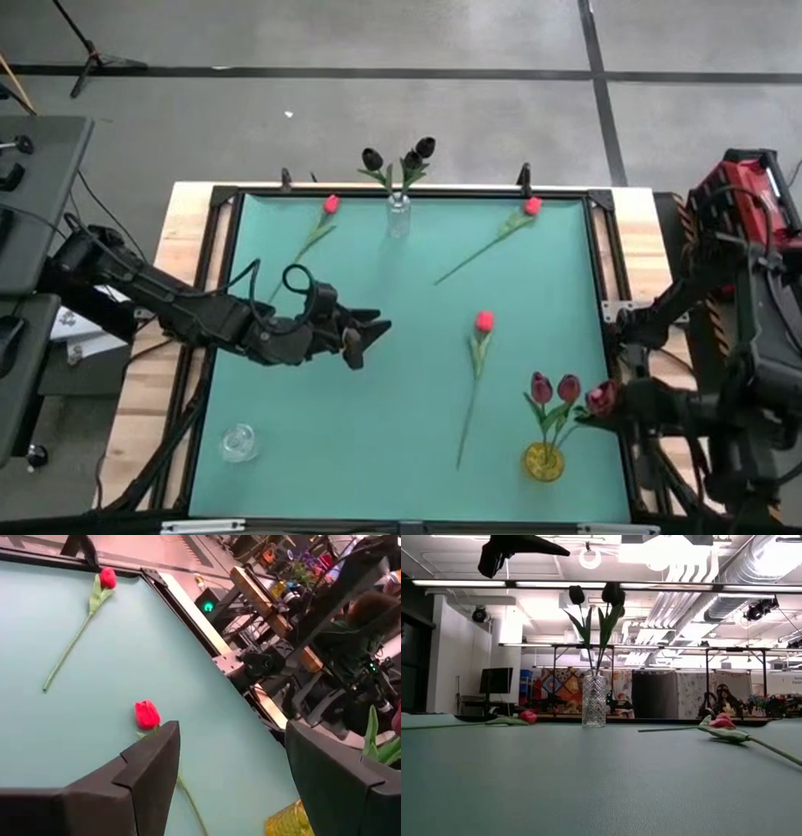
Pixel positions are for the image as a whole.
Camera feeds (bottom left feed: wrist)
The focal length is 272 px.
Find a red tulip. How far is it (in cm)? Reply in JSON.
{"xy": [147, 714], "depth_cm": 40.5}
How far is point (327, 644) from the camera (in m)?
1.67
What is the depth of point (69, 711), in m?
0.35
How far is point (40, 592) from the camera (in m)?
0.44
